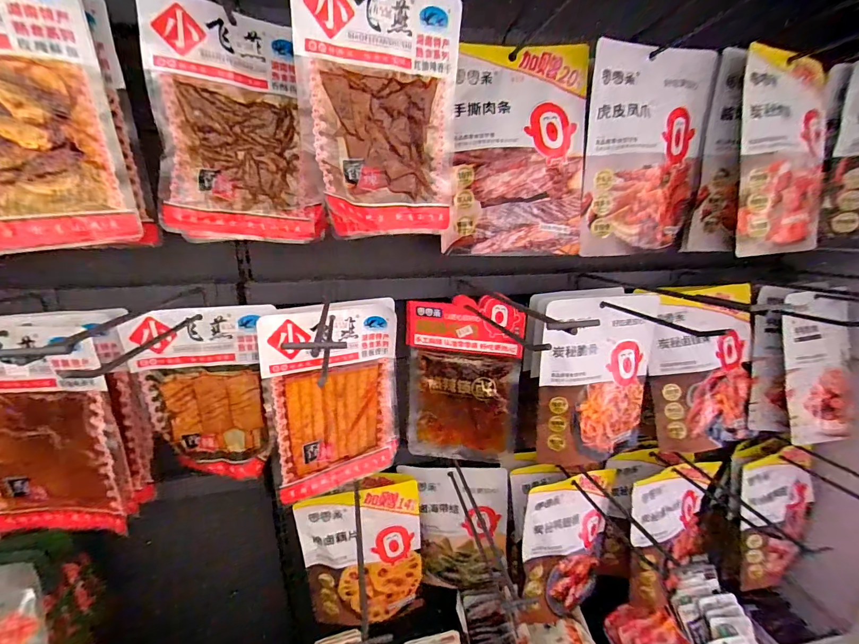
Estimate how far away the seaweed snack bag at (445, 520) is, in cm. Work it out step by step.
Edge pixels: (453, 468), (453, 588)
Actual size ~ 19.6 cm
Apparent size = 588 - 468 = 120 px
Focal length ~ 380 px
Distance = focal length * actual size / apparent size = 380 * 19.6 / 120 = 62.1 cm
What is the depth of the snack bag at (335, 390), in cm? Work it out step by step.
Edge pixels: (327, 303), (326, 492)
Actual size ~ 24.6 cm
Apparent size = sqrt((327 - 326)**2 + (492 - 303)**2) = 189 px
Distance = focal length * actual size / apparent size = 380 * 24.6 / 189 = 49.5 cm
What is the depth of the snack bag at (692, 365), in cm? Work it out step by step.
Edge pixels: (699, 286), (699, 453)
Actual size ~ 25.9 cm
Apparent size = 453 - 286 = 167 px
Distance = focal length * actual size / apparent size = 380 * 25.9 / 167 = 58.9 cm
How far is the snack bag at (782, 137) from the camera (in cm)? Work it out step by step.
Edge pixels: (786, 51), (778, 254)
Actual size ~ 25.7 cm
Apparent size = sqrt((786 - 778)**2 + (254 - 51)**2) = 203 px
Distance = focal length * actual size / apparent size = 380 * 25.7 / 203 = 48.1 cm
